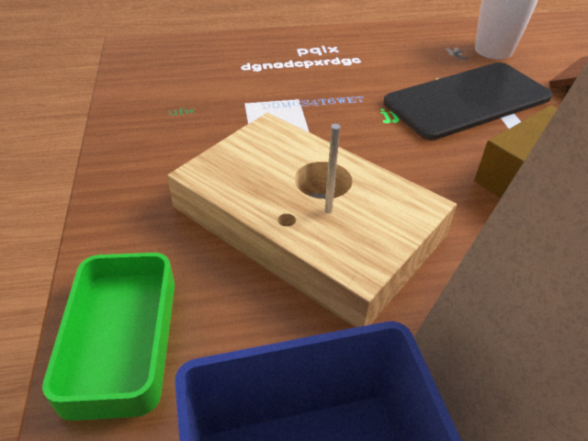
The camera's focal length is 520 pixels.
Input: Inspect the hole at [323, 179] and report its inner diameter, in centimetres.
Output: about 3.9 cm
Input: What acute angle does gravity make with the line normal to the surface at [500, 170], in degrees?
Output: about 90°
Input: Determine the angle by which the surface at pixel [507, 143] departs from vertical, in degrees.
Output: about 90°
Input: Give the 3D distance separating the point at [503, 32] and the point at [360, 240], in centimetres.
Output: about 32.8 cm
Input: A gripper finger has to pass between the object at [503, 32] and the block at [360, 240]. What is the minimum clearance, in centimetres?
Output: about 25.4 cm
